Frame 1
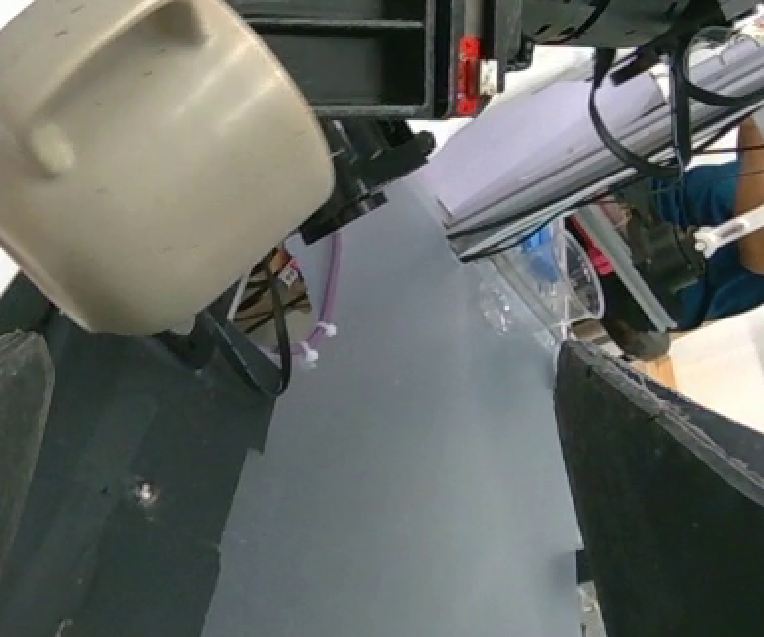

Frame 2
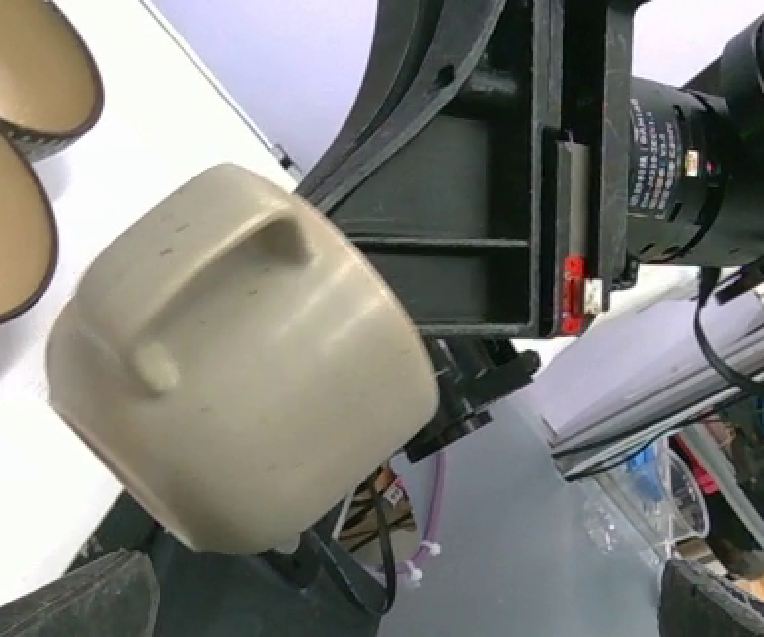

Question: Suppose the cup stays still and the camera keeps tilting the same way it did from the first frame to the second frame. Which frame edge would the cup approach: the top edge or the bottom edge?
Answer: The bottom edge

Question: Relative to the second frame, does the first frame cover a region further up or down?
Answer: Down

